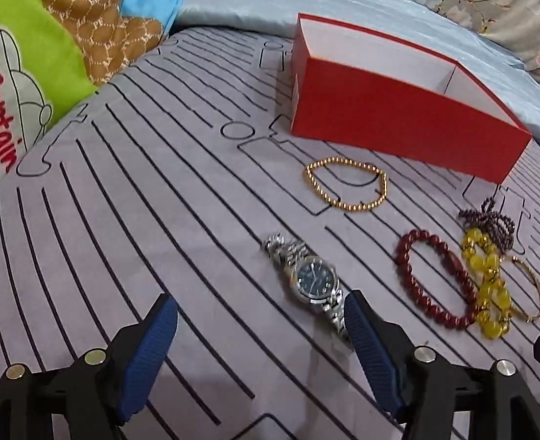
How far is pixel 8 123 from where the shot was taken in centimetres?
15.5

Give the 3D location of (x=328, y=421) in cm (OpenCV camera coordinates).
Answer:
(2.6, 8.5, 10.6)

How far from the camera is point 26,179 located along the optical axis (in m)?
0.159

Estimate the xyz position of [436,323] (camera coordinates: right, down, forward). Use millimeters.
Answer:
(93, 58, 143)

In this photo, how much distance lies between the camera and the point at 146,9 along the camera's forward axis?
0.338 meters

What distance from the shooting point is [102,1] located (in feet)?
0.909

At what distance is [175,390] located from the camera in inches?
4.18

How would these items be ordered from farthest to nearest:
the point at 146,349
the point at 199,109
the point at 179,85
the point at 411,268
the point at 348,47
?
the point at 348,47, the point at 179,85, the point at 199,109, the point at 411,268, the point at 146,349

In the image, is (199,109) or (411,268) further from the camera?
(199,109)

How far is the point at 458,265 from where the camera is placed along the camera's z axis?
0.164m

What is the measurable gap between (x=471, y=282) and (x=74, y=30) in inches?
18.56

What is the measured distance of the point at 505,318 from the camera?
0.142 meters

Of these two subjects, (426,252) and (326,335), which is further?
(426,252)

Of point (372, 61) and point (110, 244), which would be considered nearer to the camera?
point (110, 244)

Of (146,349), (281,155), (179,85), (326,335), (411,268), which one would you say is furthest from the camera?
(179,85)

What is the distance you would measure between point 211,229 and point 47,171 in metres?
0.129

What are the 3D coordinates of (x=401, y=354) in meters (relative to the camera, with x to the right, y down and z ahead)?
(0.037, 0.038, 0.073)

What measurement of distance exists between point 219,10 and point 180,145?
312 mm

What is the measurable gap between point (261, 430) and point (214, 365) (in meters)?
0.035

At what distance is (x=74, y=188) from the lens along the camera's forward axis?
16.1 cm

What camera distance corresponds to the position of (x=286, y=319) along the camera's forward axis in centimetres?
13.6

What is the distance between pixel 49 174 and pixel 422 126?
0.909 ft

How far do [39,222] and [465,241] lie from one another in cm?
27.9
